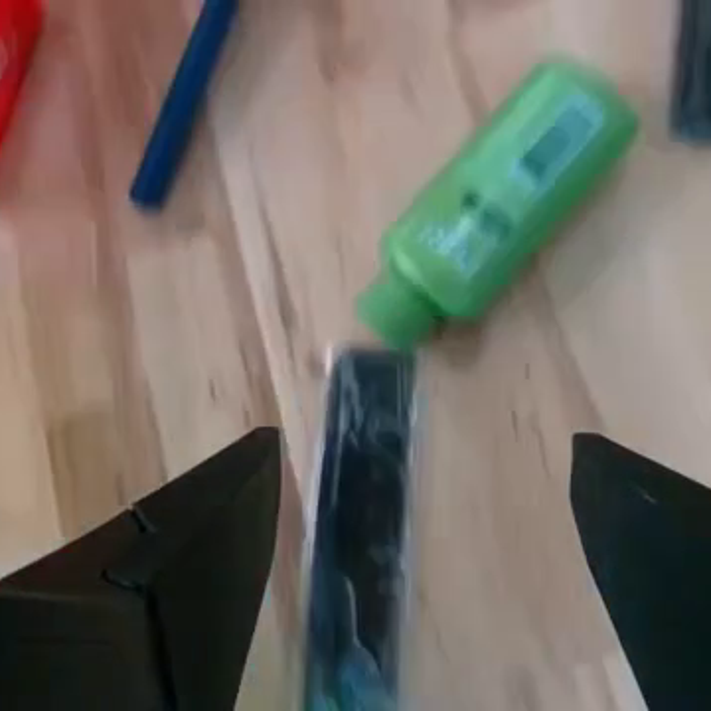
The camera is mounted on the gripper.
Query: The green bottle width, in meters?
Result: 0.036
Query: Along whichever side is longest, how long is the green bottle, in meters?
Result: 0.097
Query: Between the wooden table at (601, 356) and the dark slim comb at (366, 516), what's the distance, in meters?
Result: 0.086
